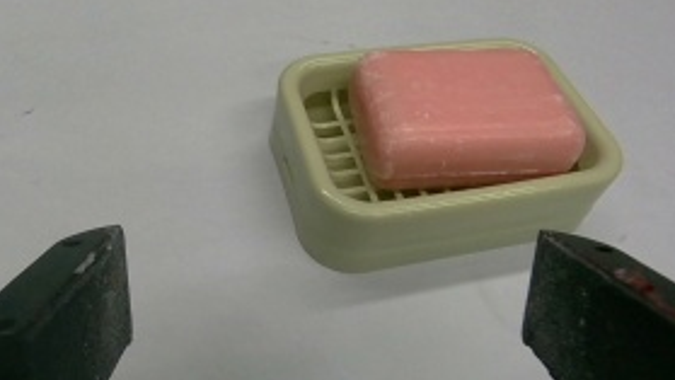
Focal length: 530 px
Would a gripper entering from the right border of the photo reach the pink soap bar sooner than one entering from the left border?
yes
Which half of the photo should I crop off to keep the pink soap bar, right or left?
left
